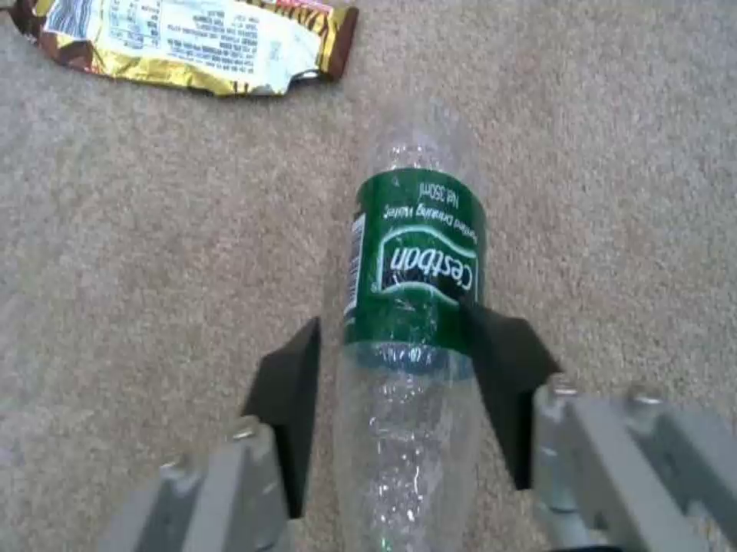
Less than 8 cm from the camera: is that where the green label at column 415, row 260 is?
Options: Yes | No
No
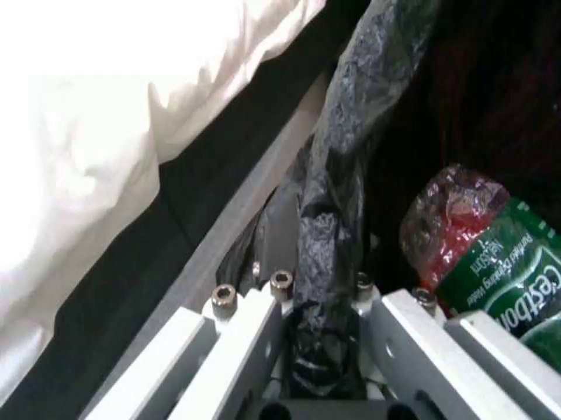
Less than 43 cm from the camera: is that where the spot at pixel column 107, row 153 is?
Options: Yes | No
Yes
